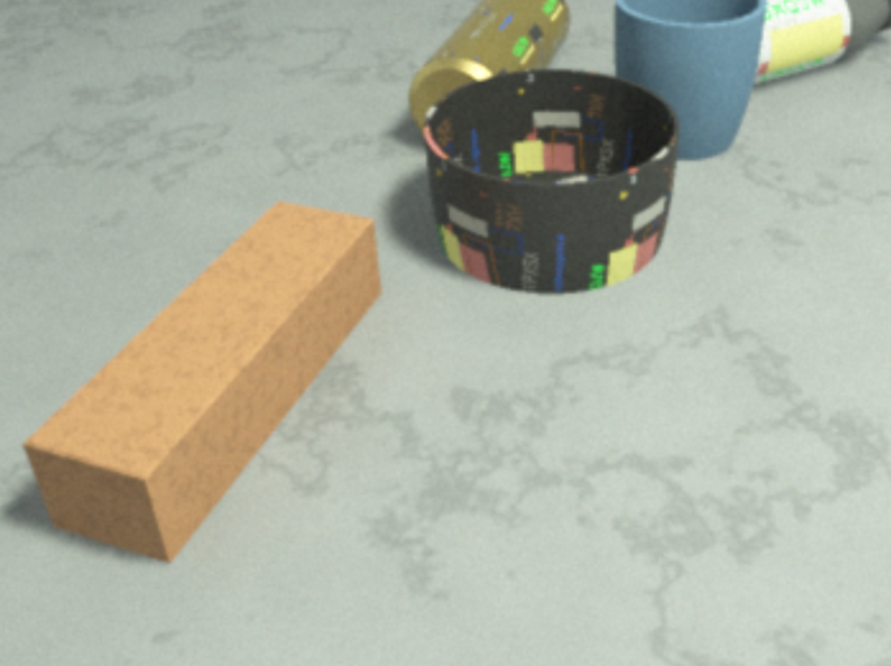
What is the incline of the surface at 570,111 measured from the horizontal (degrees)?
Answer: 88°
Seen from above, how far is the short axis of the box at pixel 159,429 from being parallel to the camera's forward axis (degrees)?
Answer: 67°
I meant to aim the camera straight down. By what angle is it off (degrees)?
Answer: 52°
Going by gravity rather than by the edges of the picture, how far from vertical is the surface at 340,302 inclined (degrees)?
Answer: 0°
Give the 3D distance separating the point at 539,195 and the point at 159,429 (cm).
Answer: 16.3 cm
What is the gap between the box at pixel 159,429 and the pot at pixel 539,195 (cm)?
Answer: 3.3 cm
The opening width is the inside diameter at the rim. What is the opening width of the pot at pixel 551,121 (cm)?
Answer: 10.4 cm
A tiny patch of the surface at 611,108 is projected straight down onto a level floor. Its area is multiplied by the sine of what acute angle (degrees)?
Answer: 1°
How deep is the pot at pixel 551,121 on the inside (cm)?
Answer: 5.1 cm
